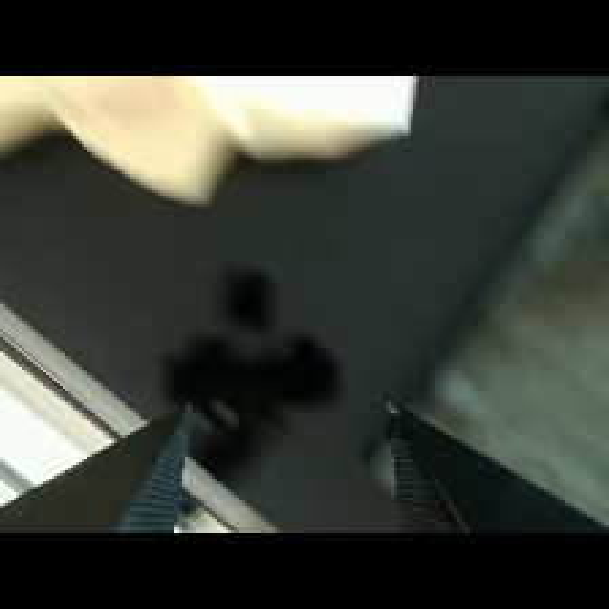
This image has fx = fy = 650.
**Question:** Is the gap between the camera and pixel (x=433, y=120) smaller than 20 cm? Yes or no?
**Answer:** no

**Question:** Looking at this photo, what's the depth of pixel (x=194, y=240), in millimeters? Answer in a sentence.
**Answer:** Pixel (x=194, y=240) has a depth from the camera of 310 mm.

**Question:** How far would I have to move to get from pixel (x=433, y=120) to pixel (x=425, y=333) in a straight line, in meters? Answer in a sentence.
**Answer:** The Euclidean distance from pixel (x=433, y=120) to pixel (x=425, y=333) measures 0.101 m.

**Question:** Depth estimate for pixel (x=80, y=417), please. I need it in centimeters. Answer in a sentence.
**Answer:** The camera is separated from pixel (x=80, y=417) by 30.4 cm.

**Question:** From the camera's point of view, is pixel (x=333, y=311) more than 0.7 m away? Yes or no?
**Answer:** no

